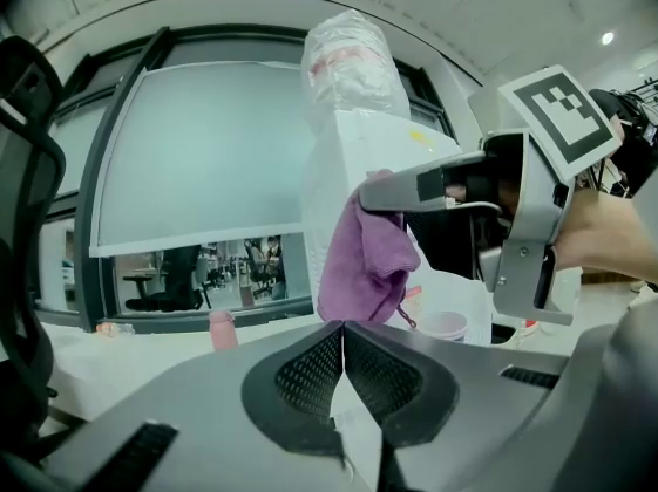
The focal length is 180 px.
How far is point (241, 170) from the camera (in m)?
0.767
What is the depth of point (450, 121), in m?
1.332
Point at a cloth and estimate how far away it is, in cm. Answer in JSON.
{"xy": [373, 255], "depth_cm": 14.6}
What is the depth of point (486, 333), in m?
0.250
